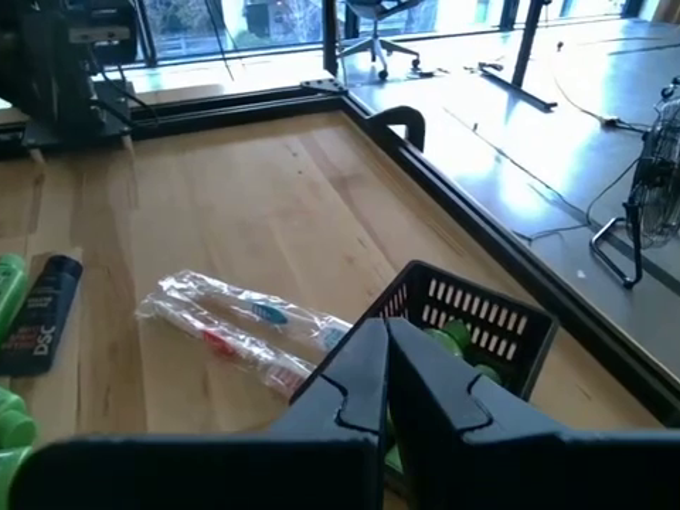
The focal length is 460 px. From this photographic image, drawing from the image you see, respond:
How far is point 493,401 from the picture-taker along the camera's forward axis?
0.214ft

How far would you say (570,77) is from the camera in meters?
3.287

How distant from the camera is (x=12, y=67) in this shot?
1.072 feet

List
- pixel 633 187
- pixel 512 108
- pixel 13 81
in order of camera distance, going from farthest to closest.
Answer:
pixel 512 108 > pixel 633 187 > pixel 13 81

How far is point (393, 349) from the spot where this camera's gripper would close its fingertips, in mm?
21

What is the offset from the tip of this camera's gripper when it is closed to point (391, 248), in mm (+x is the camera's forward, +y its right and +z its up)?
(342, 38, 25)

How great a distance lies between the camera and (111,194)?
519 millimetres

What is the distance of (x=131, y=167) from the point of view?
56.6cm

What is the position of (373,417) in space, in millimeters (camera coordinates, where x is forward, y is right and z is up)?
(62, 5, -22)

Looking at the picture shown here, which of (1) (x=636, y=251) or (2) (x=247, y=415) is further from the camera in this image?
(1) (x=636, y=251)

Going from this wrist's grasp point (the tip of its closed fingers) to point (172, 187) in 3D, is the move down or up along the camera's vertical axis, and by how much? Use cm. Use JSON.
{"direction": "up", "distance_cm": 9.6}

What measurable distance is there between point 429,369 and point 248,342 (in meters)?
0.286

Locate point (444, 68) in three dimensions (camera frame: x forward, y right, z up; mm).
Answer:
(3450, 787, 1409)

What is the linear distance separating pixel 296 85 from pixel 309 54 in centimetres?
300.5

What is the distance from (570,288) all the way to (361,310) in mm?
176

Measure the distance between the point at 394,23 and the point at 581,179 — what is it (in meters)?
2.115

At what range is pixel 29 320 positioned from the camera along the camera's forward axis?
1.152 ft

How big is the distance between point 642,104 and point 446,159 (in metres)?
1.586

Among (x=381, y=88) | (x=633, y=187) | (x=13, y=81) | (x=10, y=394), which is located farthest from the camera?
(x=381, y=88)

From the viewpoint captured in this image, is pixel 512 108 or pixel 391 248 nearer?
pixel 391 248

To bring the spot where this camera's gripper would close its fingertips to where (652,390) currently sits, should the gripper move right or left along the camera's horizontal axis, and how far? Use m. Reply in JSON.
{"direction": "right", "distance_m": 0.202}

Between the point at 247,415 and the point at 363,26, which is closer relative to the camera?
the point at 247,415

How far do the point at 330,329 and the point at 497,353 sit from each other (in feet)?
0.412

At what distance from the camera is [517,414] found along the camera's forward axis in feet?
0.203

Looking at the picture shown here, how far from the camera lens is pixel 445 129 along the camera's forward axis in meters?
2.673

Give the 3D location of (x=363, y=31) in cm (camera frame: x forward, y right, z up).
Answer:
(346.1, 17.7, 168.9)

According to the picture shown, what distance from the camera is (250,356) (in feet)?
1.099
